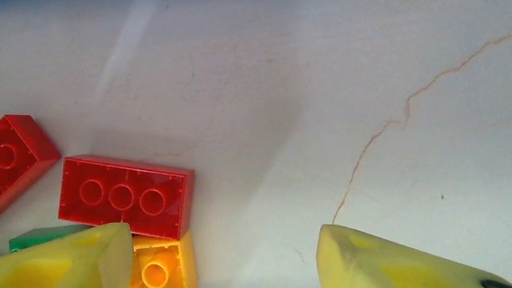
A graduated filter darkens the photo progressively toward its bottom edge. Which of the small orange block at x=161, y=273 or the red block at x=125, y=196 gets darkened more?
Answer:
The small orange block.
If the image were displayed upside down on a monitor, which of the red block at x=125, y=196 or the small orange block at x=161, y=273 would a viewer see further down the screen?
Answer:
The red block.
